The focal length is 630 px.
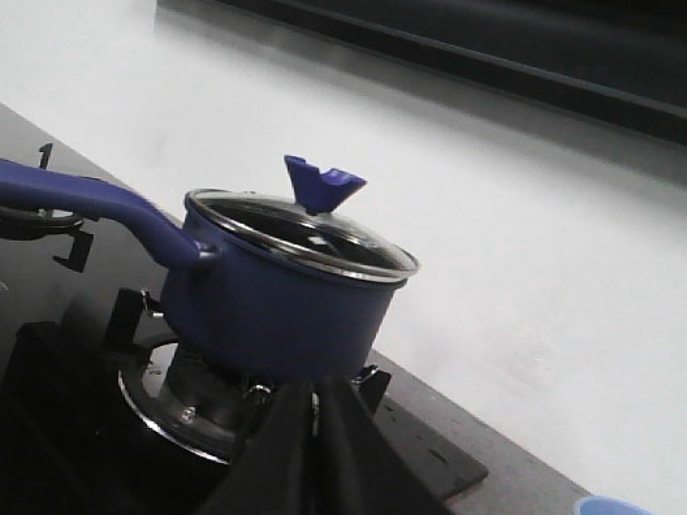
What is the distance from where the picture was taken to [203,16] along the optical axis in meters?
0.919

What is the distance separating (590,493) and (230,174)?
0.580 meters

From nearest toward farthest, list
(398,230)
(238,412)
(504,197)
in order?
(238,412) → (504,197) → (398,230)

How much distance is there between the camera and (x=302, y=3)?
735 mm

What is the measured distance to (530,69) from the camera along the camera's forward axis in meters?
0.569

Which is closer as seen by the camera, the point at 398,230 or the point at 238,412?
the point at 238,412

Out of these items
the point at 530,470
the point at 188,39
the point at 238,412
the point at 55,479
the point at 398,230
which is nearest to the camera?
the point at 55,479

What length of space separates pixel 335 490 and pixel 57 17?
1271mm

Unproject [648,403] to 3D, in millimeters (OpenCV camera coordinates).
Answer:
(265, 127, 570)

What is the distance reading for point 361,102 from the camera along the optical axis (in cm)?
75.3

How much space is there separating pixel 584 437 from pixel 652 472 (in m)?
0.060

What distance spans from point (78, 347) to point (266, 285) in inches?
7.37

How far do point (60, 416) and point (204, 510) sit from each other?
14.44 inches

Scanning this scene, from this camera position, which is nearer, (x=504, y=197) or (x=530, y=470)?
(x=530, y=470)

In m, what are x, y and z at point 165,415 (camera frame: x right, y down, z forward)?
(-0.118, 0.105, 0.422)

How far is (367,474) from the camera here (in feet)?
0.264

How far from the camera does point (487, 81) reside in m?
0.596

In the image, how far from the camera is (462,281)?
2.206 feet

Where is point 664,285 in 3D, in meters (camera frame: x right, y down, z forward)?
(0.276, 0.024, 0.565)

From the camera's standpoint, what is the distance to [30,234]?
657 millimetres

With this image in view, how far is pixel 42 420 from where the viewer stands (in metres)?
0.385

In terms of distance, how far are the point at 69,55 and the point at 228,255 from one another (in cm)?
91.5
